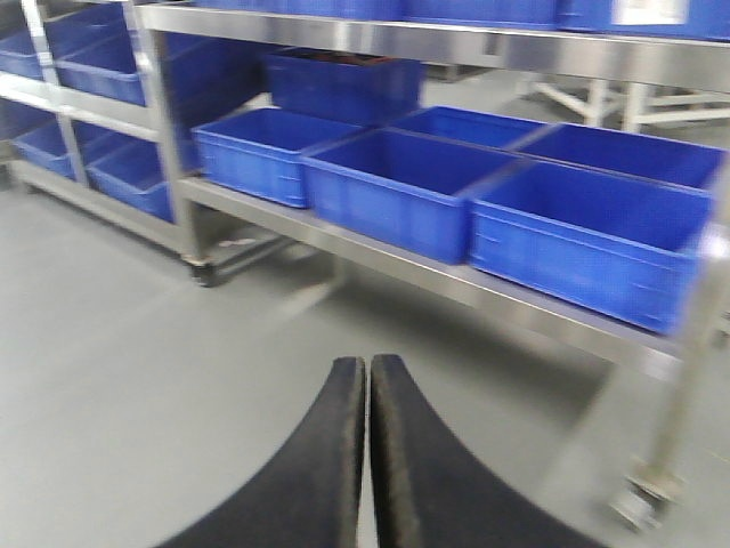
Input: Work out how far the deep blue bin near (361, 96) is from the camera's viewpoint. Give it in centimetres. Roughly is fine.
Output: 169 centimetres
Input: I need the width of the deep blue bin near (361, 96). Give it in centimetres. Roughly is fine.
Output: 17 centimetres
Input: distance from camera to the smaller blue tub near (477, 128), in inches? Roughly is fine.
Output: 69 inches
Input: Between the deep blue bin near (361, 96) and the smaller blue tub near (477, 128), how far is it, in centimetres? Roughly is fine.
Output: 38 centimetres
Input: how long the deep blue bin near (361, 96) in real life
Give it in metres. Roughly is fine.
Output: 0.49 metres
